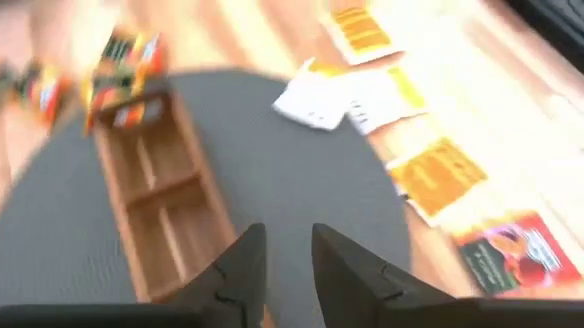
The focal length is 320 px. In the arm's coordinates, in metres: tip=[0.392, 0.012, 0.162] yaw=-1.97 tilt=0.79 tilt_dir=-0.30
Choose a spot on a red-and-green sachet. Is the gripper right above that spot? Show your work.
Red-and-green sachet: pixel (514, 254)
Where the gripper would land: (295, 291)
Error right in the image ≈ 0.181 m
Error up in the image ≈ 0.027 m
Image right, in the arm's axes = (cos(yaw), sin(yaw)) = (cos(-1.97), sin(-1.97)) = (-0.389, -0.921)
Image up, in the arm's axes = (-sin(yaw), cos(yaw)) = (0.921, -0.389)
Move = error right × image right + error up × image up = 0.181 × (-0.389, -0.921) + 0.027 × (0.921, -0.389) = (-0.046, -0.177) m
New position = tip + move = (0.392, 0.012) + (-0.046, -0.177) = (0.346, -0.165) m
Distance to move = √((-0.046)² + (-0.177)²) = 0.183 m
Lined up (within 0.02 m)? 0.183 ≥ 0.02, so no
